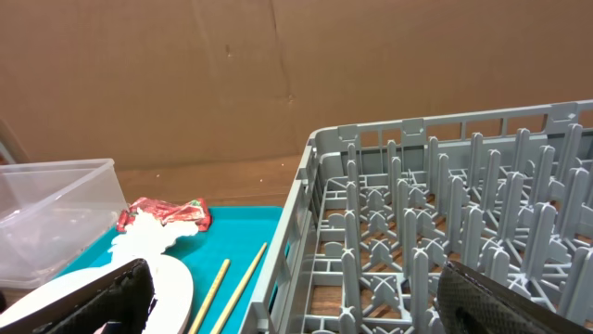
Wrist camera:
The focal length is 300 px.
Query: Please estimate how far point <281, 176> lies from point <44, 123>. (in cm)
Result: ~65.2 cm.
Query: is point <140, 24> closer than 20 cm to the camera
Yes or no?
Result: No.
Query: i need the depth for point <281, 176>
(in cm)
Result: ~56.7 cm.
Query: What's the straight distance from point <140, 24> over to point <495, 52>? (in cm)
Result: ~64.2 cm.
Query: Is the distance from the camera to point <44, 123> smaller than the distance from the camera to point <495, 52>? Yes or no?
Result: No.
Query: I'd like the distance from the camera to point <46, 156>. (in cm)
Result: ~81.3 cm.
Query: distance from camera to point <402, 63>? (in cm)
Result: ~52.2 cm.
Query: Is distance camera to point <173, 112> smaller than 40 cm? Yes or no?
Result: No.
